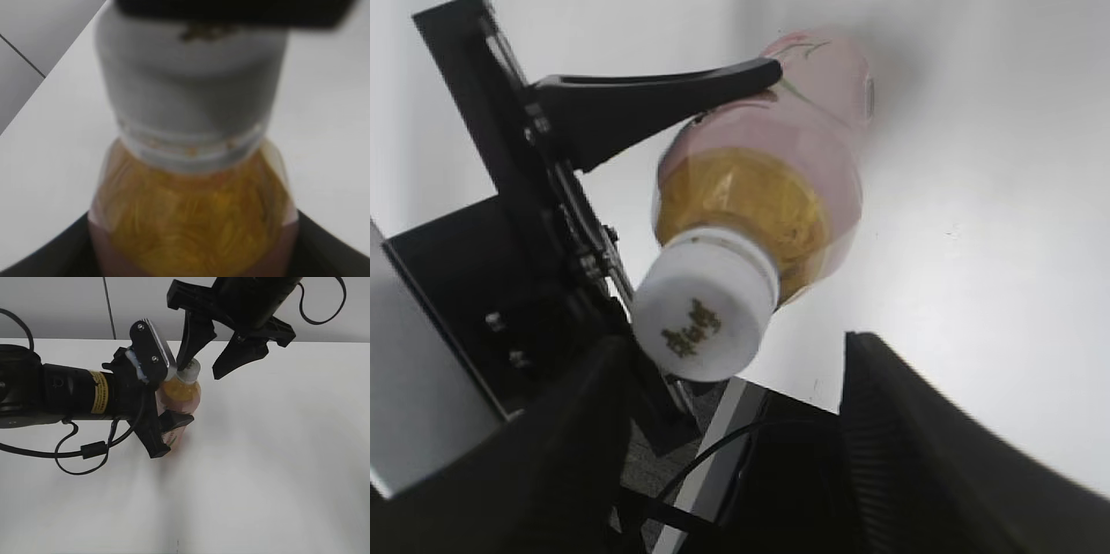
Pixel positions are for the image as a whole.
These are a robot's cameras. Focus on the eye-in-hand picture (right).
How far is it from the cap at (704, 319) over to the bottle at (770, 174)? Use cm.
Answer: About 4.3 centimeters
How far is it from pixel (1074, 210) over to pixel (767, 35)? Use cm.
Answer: About 18.5 centimeters
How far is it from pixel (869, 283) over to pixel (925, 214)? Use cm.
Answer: About 5.1 centimeters
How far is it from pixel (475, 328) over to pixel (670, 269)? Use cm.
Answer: About 6.3 centimeters
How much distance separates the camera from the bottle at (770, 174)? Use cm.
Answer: About 13.7 centimeters
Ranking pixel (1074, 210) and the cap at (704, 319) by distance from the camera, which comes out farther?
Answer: Pixel (1074, 210)
